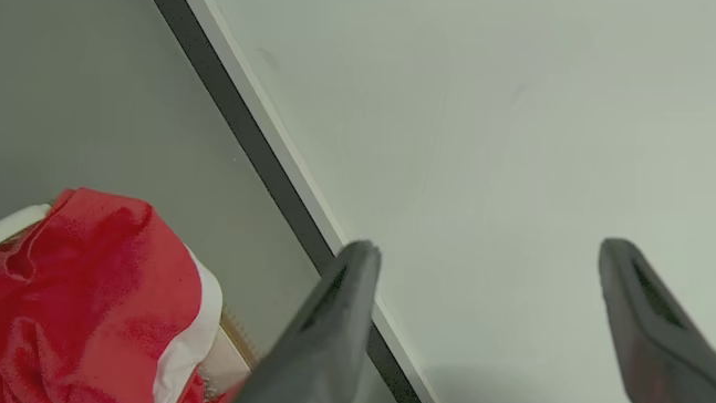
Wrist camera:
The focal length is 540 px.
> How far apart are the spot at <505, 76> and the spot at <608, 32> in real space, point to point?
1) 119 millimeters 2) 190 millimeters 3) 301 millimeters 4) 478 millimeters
1
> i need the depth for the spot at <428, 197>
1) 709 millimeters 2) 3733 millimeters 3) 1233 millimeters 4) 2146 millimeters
1
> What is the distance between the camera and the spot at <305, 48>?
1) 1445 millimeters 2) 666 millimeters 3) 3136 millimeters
2
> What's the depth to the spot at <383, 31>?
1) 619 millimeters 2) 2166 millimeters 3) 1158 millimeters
1
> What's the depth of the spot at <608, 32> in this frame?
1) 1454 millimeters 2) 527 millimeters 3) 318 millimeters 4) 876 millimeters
2
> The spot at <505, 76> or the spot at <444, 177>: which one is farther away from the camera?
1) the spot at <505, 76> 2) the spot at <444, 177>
2
